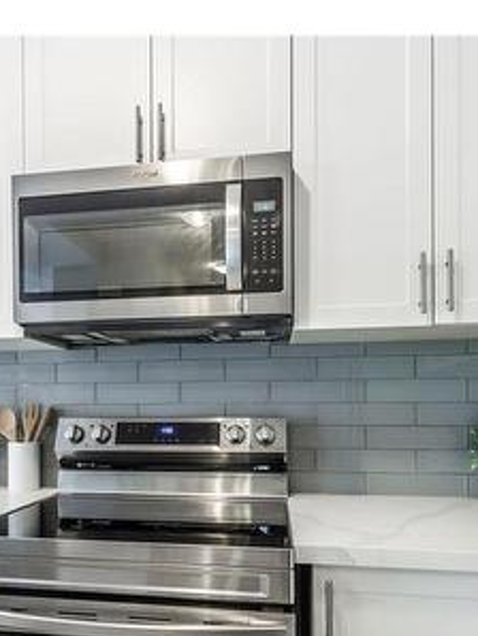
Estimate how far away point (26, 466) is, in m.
1.902
